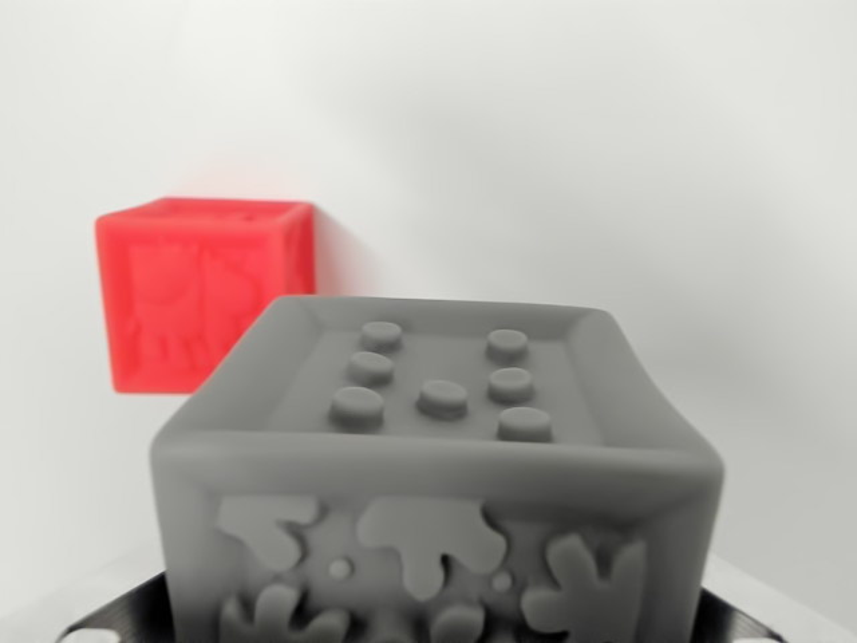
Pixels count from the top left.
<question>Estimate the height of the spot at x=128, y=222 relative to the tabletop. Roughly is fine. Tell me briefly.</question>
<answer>Its height is 0.05 metres.</answer>
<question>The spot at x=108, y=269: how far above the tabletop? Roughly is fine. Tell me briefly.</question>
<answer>It's 0.05 metres up.</answer>
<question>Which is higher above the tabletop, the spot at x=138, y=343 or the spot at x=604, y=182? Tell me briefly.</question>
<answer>The spot at x=138, y=343 is higher.</answer>
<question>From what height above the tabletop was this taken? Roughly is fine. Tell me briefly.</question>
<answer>It's 0.25 metres up.</answer>
